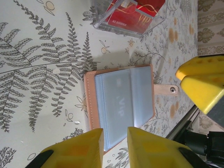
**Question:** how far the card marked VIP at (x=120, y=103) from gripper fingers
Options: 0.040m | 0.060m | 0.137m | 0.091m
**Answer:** 0.091m

